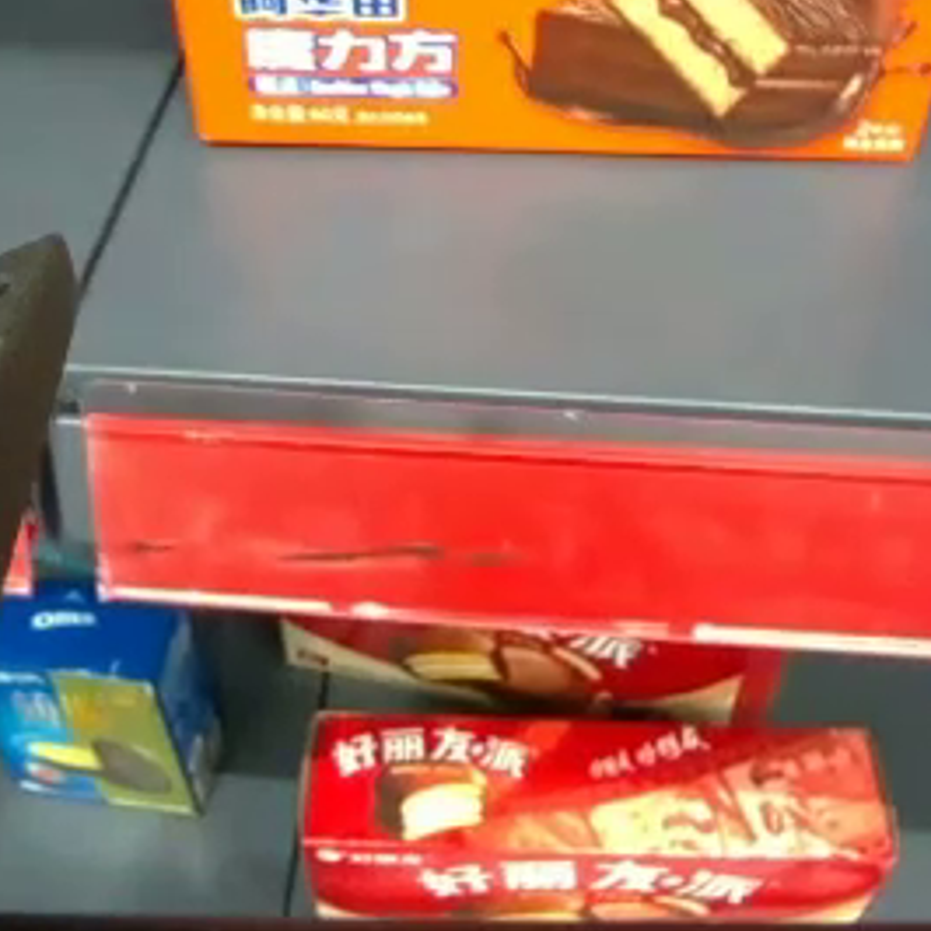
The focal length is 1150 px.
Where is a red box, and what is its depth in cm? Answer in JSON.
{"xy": [586, 806], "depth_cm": 43.8}
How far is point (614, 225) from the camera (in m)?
0.246
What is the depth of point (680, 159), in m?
0.261
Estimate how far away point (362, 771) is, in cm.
45.1
